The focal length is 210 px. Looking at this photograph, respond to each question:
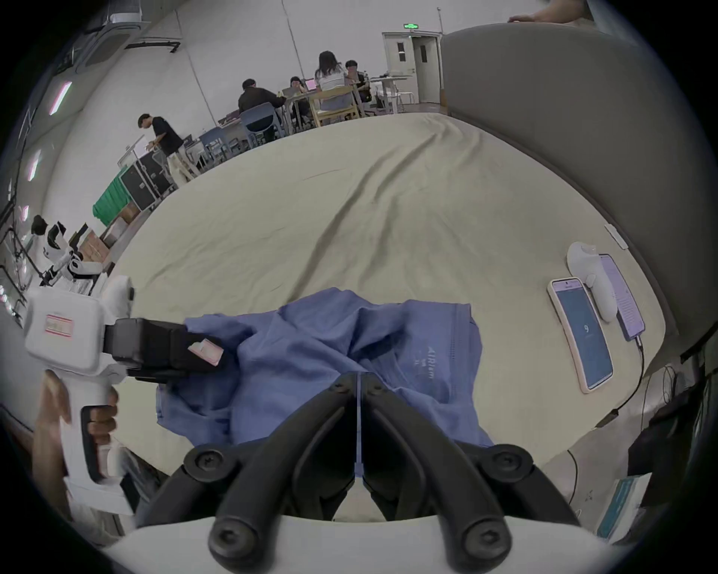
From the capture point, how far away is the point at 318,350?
0.167 metres

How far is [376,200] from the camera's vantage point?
38.3cm

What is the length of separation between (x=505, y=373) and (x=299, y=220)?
1.327ft

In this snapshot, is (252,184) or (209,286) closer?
(209,286)

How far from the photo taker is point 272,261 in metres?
0.332

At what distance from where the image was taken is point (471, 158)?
0.461m

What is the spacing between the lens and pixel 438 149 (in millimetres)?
511

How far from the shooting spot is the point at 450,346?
0.538 feet

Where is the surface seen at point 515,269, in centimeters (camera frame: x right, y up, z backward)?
(21.8, 2.4, -24.3)

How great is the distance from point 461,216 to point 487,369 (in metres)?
0.250

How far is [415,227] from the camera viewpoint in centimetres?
32.1

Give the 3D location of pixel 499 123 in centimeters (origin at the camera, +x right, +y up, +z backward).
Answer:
(54.9, 64.3, -54.3)

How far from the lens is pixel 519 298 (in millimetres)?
219

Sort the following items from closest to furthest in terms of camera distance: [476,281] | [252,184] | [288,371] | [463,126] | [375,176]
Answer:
[288,371], [476,281], [375,176], [252,184], [463,126]

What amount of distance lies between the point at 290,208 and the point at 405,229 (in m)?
0.256

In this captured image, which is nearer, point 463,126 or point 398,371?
point 398,371

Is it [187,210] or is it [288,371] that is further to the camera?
[187,210]

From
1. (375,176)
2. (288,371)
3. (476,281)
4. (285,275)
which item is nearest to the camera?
(288,371)

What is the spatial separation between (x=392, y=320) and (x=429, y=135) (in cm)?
73.8

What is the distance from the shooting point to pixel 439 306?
0.621 ft

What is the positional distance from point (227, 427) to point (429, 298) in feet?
0.859

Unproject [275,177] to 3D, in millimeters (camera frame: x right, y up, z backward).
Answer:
(-257, 340, -571)

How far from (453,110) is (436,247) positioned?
111.6cm
